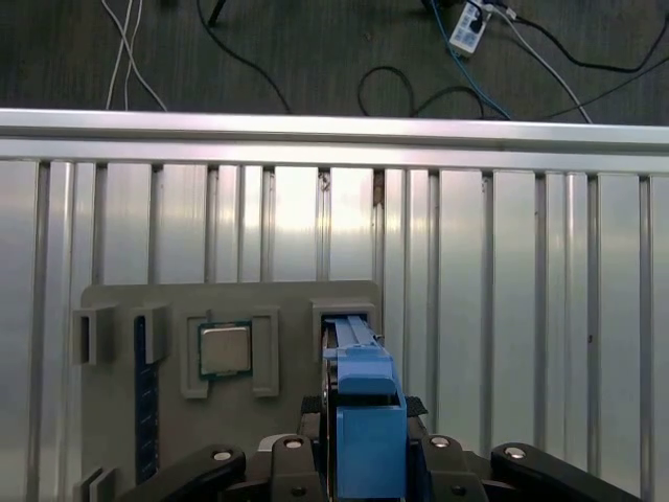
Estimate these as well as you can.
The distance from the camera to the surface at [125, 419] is 0.281 m.
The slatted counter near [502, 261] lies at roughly 0.303 m from the camera.
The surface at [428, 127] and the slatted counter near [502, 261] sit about 0.113 m from each other.
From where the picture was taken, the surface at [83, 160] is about 0.296 m away.
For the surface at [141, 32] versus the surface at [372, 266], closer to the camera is the surface at [372, 266].
